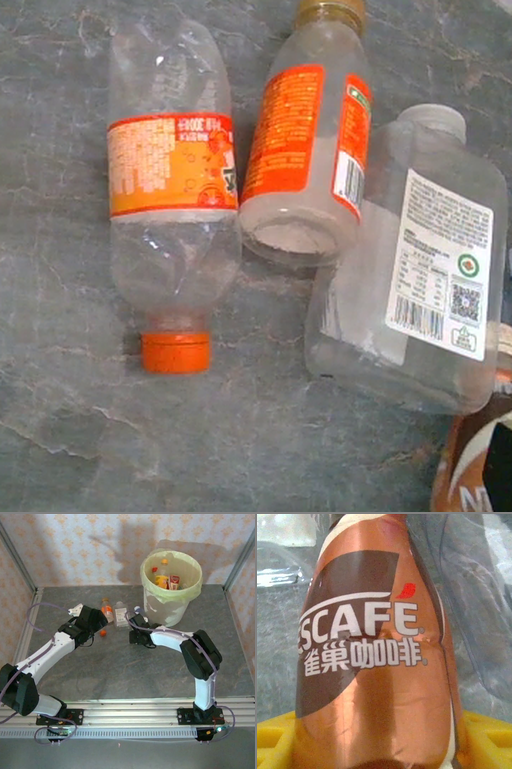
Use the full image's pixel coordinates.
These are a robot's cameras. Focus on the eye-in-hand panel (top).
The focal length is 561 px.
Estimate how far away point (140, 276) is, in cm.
24.4
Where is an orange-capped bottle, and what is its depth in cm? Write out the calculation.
Location: (171, 222)
Edges: (108, 199), (236, 194)
Apparent span = √((236 − 108)² + (199 − 194)²) = 128 px
Physical span ≈ 5.6 cm
Depth = focal length × physical span ÷ apparent span = 561 × 5.6 ÷ 128 = 24.5 cm
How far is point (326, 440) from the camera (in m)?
0.288
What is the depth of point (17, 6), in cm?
28.3
